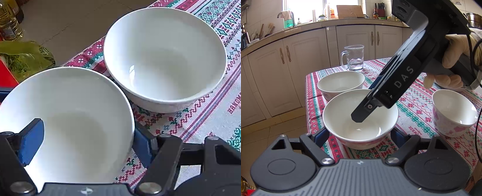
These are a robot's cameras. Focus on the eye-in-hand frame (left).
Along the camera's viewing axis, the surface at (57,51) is 1.003 meters out.
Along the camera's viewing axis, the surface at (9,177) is 0.060 meters out.
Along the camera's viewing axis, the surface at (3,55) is 0.688 meters out.
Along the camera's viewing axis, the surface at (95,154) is 0.153 meters out.
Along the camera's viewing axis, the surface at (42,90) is 0.162 meters out.
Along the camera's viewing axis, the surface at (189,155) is 0.092 meters out.
